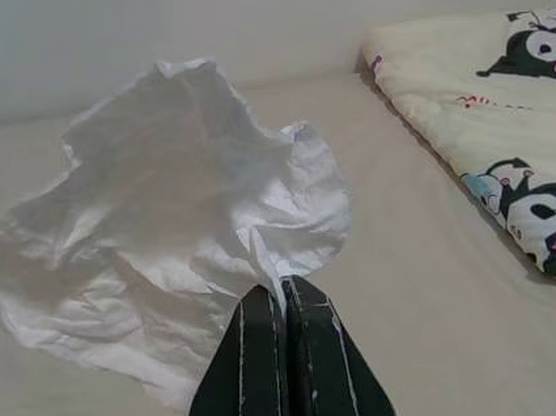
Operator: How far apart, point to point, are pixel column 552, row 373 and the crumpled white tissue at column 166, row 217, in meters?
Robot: 0.494 m
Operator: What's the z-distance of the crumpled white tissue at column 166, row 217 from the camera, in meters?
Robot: 0.127 m
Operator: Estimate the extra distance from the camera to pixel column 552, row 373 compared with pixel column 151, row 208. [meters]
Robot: 0.380 m
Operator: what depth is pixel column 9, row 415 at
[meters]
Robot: 0.453 m
